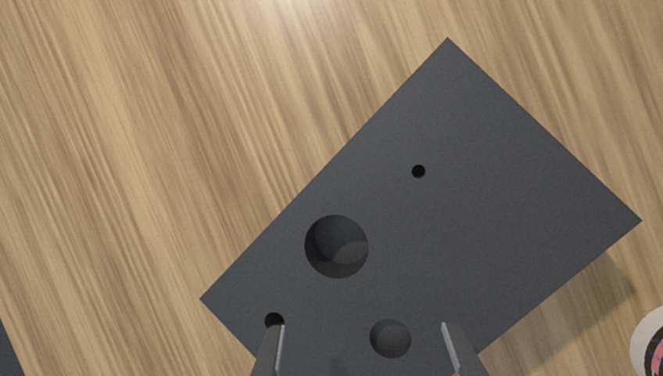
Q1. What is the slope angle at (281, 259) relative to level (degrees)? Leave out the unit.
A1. 0

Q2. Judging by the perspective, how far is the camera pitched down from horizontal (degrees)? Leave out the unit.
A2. 78

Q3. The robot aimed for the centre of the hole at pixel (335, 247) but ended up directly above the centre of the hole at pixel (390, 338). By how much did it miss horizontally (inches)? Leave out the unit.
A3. 2

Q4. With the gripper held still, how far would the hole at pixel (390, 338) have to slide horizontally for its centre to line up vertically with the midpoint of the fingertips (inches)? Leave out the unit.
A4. 1

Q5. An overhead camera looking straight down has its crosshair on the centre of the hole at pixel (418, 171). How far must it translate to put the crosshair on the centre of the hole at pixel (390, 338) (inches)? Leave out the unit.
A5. 3

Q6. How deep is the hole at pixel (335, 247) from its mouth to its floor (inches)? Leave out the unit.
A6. 1

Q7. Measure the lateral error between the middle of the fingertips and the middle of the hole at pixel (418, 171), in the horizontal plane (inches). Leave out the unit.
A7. 3

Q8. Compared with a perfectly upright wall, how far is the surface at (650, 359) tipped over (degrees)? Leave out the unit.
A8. 0

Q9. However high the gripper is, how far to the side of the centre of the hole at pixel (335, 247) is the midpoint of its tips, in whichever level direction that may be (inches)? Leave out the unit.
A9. 1

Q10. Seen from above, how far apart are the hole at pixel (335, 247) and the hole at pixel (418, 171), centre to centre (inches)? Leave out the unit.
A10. 2

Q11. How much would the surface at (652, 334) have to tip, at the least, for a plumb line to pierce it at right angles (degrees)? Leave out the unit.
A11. 89

